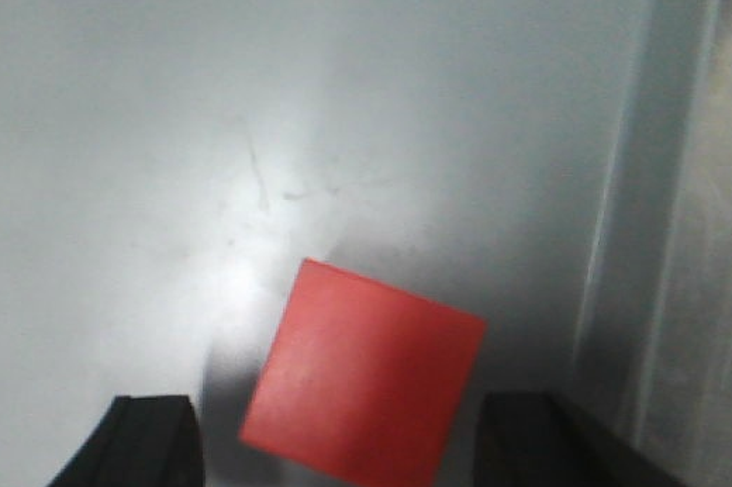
Jaw opening for the red block? Round it. 3 cm
